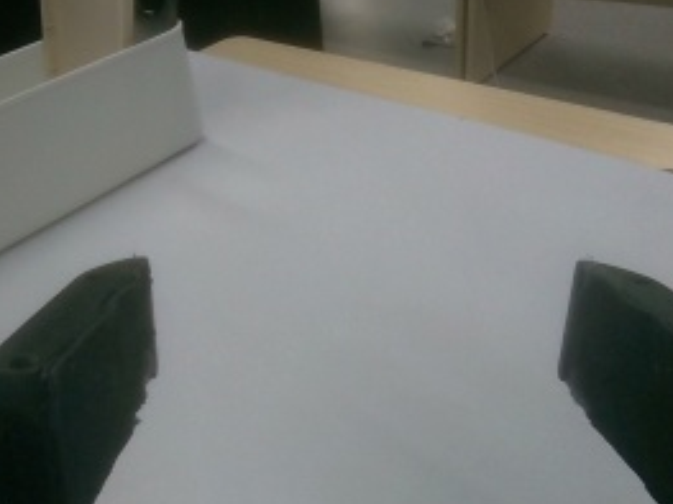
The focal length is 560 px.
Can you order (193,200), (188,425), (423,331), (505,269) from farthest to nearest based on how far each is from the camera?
(193,200), (505,269), (423,331), (188,425)

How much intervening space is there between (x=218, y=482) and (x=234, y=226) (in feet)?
0.580

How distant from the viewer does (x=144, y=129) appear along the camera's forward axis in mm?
412

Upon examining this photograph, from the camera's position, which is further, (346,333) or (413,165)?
(413,165)

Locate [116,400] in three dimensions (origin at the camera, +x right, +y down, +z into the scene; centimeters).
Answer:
(-3.1, 2.1, 7.8)

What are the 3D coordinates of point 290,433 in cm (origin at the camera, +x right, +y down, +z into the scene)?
(-2.1, 8.1, 24.8)

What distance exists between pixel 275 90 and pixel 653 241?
0.342 m

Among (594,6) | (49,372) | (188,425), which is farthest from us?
(594,6)

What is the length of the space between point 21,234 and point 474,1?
67.59 inches

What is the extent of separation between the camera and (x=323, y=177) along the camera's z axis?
39.9cm

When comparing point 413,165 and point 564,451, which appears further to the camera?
point 413,165

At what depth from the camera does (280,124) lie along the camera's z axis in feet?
1.529

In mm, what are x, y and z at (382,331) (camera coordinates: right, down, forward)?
(23, 41, 287)

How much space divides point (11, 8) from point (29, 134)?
0.685 metres

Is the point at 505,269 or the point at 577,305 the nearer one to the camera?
the point at 577,305

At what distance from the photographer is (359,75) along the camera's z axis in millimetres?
572

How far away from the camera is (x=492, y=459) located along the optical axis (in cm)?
22.9

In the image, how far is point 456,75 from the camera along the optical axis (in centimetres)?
193.8

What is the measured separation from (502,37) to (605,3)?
2.353 feet

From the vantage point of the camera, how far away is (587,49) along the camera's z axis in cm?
206.4

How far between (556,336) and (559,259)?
0.056 metres

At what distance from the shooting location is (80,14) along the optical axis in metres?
0.402

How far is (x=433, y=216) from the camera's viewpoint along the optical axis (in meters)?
0.352
